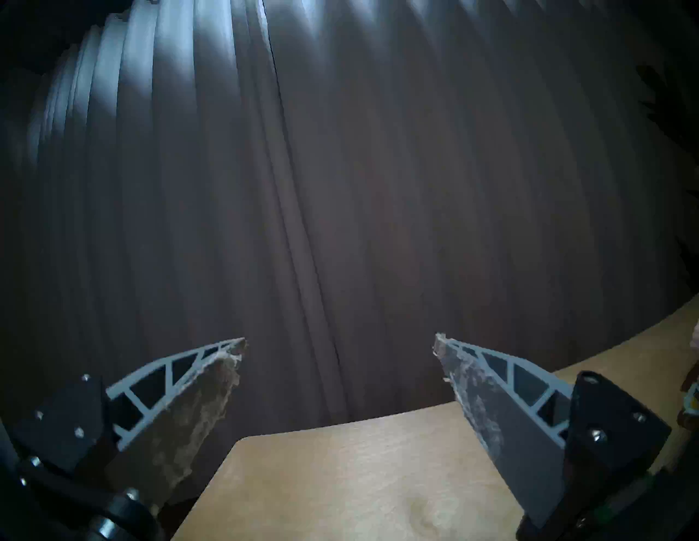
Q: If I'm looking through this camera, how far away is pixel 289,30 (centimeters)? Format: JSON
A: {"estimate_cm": 94.0}
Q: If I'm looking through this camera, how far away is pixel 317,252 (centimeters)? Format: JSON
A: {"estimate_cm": 94.5}
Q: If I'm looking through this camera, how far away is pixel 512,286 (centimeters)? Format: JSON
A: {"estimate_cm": 88.8}
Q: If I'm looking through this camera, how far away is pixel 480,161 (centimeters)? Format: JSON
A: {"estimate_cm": 88.6}
